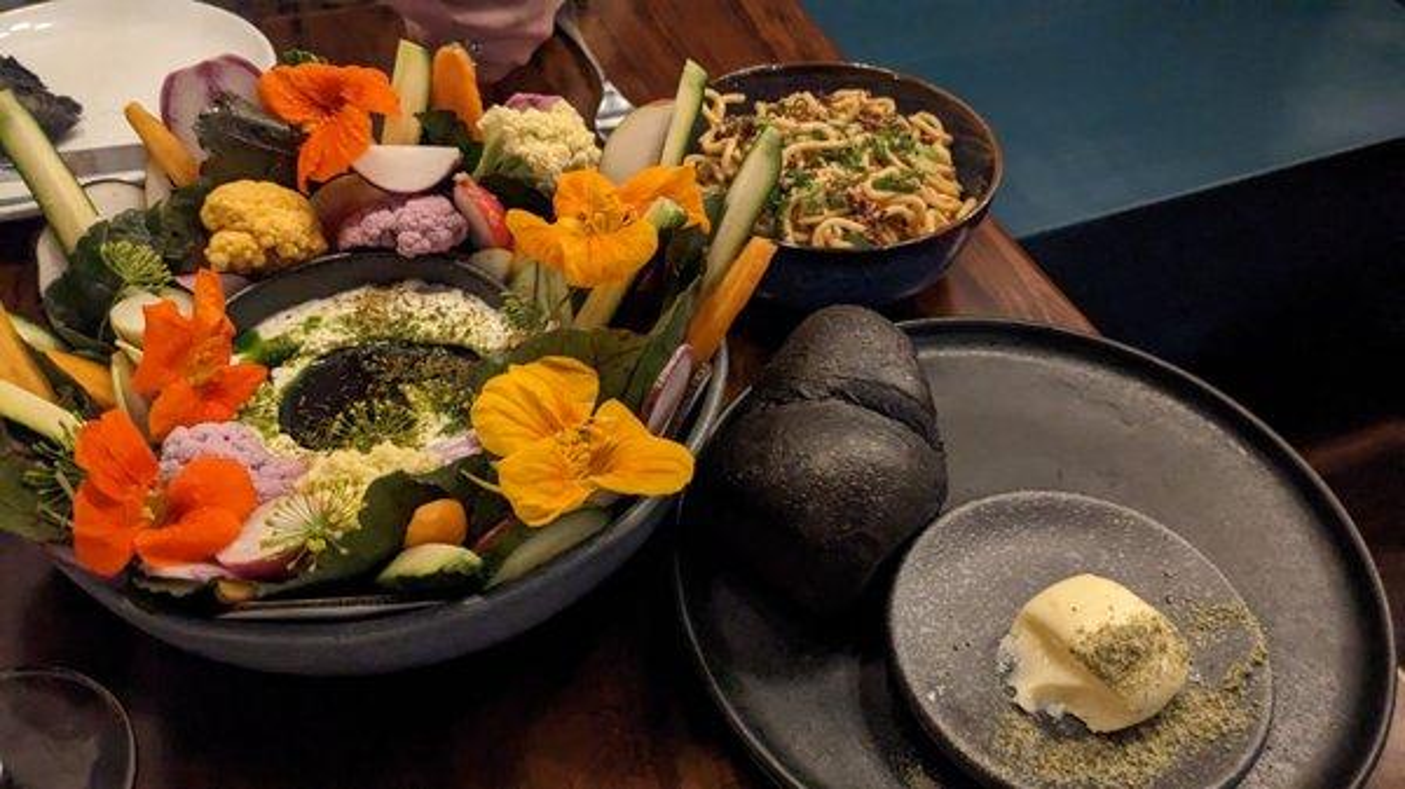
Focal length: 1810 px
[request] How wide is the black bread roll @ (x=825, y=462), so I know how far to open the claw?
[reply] 9.2 cm
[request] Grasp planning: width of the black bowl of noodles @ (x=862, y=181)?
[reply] 15.1 cm
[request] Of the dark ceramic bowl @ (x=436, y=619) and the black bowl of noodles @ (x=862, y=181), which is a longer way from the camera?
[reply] The black bowl of noodles
